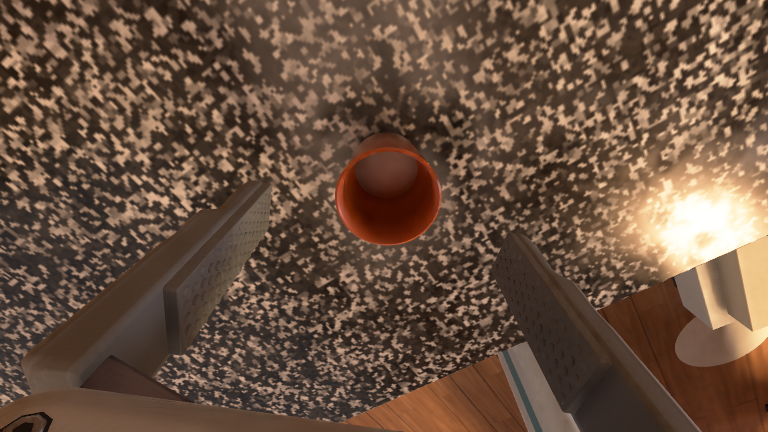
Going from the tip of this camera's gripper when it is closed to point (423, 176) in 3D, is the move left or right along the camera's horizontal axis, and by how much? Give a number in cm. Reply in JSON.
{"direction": "right", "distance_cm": 2.2}

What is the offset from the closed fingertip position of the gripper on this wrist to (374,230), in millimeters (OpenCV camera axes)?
(-8, 2, 44)

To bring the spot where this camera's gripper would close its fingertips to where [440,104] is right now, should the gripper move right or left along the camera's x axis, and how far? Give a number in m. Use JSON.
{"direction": "right", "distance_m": 0.034}

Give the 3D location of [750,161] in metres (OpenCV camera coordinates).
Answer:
(0.256, -0.038, 0.228)

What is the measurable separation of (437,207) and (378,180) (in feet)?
0.198

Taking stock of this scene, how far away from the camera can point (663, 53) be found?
0.197 meters

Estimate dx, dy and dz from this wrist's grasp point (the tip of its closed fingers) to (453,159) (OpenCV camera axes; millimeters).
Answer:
(46, -45, 78)

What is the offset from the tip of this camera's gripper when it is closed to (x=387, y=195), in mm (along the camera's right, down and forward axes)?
(0, -21, 79)

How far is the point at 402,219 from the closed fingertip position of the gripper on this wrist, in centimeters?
5.4

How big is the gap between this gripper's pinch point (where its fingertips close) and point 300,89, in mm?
116

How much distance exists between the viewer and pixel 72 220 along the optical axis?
0.240 metres

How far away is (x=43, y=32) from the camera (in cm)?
18.7

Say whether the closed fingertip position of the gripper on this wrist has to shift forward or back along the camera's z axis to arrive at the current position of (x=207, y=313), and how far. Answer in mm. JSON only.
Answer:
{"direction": "back", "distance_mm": 52}

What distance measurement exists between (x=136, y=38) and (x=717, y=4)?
1.098ft

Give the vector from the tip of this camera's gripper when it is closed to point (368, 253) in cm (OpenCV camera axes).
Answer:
(-1.4, 2.3, 11.1)

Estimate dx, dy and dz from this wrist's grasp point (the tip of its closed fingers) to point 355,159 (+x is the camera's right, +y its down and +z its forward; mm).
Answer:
(-16, -34, 15)

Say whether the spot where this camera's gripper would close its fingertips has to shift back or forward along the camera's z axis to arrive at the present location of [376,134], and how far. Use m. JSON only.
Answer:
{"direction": "forward", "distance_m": 0.063}

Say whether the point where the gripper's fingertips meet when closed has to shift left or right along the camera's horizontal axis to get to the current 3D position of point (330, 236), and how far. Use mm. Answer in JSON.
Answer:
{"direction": "left", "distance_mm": 43}

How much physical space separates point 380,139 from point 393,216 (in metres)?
0.049

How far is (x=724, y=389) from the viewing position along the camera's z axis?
1734mm
